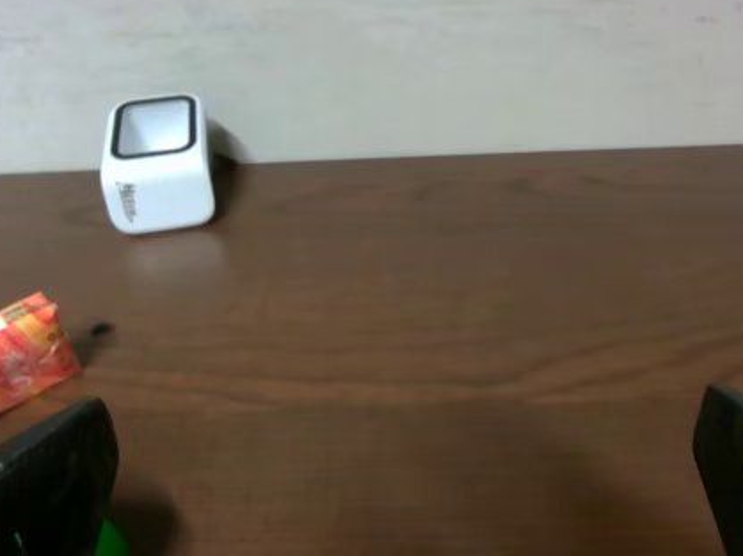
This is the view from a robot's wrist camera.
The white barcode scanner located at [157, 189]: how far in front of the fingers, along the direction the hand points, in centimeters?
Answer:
37.5 cm
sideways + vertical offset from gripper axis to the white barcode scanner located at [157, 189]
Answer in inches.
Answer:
left 7.8 in, down 3.6 in
